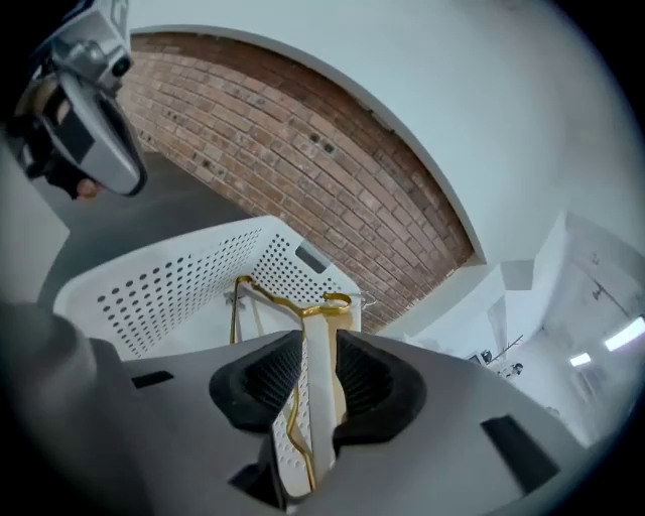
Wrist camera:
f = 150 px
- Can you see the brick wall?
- yes
